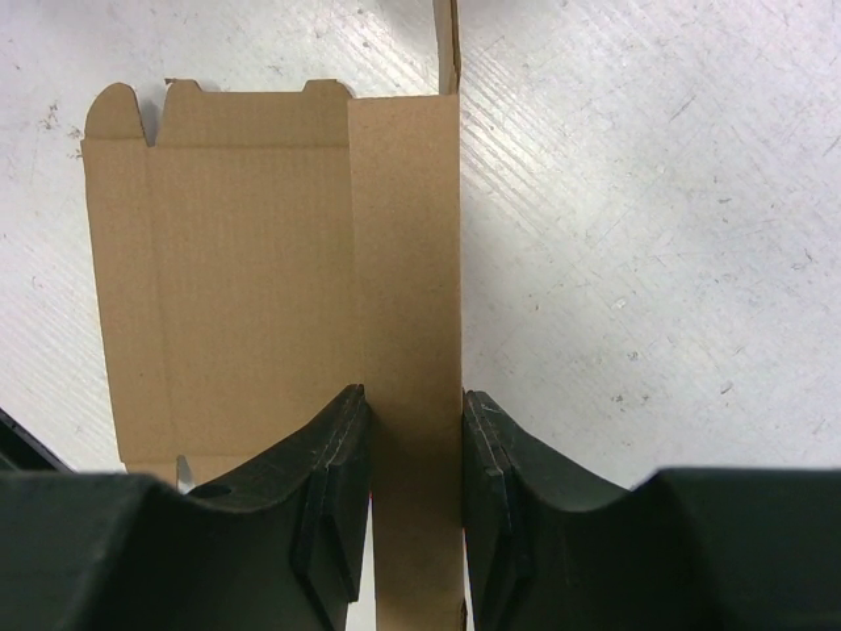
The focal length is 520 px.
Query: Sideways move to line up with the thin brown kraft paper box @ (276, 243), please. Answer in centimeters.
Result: left by 5.0 centimeters
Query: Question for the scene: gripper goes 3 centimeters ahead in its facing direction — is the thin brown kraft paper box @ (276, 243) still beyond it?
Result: yes
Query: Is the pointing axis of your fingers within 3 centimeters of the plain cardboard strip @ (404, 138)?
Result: no
